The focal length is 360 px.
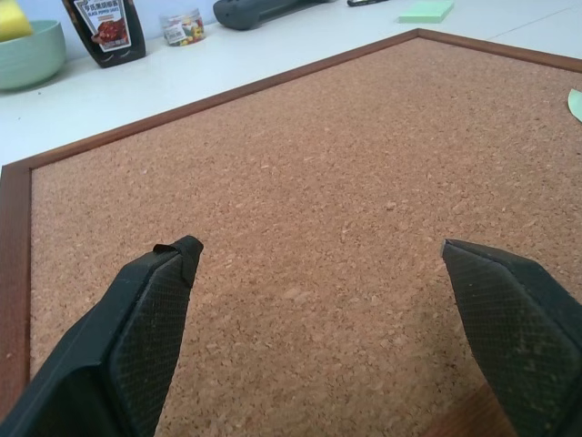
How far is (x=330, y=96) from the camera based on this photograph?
0.269 m

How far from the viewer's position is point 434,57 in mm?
304

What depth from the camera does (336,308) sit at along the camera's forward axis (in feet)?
0.422

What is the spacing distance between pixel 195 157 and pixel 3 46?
1.081ft

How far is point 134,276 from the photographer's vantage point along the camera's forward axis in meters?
0.075

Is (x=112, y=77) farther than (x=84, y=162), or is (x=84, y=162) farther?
(x=112, y=77)

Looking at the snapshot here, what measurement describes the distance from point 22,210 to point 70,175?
0.038 meters

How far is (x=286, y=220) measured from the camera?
16.8cm

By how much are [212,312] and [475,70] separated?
10.43 inches

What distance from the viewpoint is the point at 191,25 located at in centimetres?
49.7

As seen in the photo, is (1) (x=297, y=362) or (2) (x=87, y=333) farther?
(1) (x=297, y=362)

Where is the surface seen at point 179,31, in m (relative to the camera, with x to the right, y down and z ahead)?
(-0.157, -0.264, 0.494)

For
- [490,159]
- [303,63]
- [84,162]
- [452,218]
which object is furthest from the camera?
[303,63]

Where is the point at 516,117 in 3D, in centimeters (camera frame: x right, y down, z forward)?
(13.3, -6.1, 21.1)

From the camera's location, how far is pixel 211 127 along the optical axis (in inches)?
10.13

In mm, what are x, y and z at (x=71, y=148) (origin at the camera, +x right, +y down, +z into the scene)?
(-160, -52, 257)

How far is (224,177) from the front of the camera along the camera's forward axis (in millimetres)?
204

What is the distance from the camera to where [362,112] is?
242 millimetres

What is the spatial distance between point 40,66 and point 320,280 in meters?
0.465

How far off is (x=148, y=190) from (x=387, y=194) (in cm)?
13.2

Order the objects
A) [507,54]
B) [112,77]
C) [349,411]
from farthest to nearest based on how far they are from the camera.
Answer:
1. [112,77]
2. [507,54]
3. [349,411]

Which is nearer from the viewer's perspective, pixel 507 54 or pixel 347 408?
pixel 347 408

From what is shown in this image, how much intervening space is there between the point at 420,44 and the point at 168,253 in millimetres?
341
